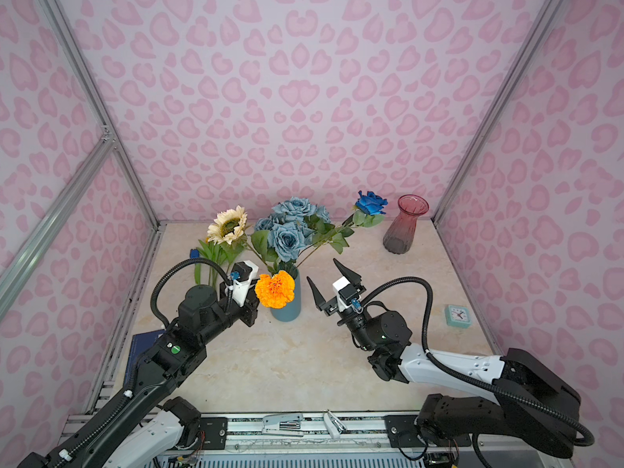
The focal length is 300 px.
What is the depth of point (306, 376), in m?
0.84
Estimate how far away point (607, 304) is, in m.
0.64
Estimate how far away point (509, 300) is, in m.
0.91
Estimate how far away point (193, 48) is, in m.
0.79
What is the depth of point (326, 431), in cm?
75.6
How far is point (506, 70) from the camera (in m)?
0.84
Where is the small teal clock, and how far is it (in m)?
(459, 316), 0.933 m
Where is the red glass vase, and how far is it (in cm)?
(398, 238), 107.0 cm
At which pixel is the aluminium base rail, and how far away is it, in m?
(341, 440), 0.738 m
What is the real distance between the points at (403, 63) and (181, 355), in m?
0.93
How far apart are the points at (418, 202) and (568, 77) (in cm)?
45.2
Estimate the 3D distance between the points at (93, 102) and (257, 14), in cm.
52.0
